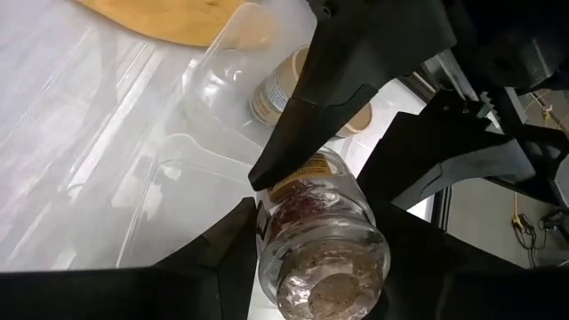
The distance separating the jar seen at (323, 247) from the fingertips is 0.034 m.
